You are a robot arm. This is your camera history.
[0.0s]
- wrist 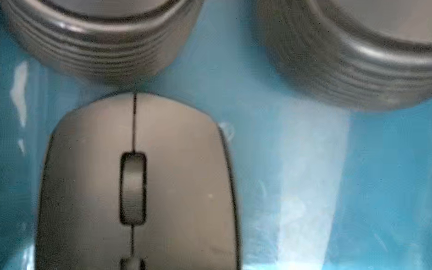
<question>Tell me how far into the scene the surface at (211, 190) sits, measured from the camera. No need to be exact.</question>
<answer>83 millimeters</answer>
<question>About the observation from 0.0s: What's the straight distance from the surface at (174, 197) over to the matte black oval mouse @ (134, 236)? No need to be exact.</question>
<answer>14 millimeters</answer>
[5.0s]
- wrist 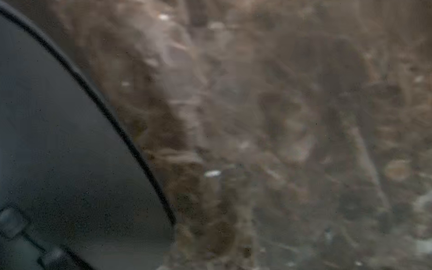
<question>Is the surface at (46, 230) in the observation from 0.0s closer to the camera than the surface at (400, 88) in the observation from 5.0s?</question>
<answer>yes</answer>
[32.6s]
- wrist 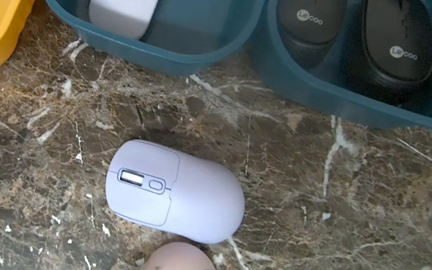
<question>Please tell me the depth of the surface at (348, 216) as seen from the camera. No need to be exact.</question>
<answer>293 millimeters</answer>
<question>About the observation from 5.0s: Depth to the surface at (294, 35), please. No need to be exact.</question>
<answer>99 millimeters</answer>
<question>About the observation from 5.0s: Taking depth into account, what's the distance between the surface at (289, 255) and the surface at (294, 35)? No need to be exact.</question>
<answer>67 millimeters</answer>
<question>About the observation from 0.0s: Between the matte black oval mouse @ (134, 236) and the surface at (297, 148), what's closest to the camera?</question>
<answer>the matte black oval mouse @ (134, 236)</answer>
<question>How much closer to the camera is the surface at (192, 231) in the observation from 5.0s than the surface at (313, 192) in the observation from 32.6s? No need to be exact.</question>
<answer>186 millimeters</answer>
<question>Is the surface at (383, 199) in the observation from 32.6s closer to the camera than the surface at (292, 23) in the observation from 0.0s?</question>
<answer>no</answer>
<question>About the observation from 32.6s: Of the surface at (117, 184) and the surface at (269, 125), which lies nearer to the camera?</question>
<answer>the surface at (117, 184)</answer>
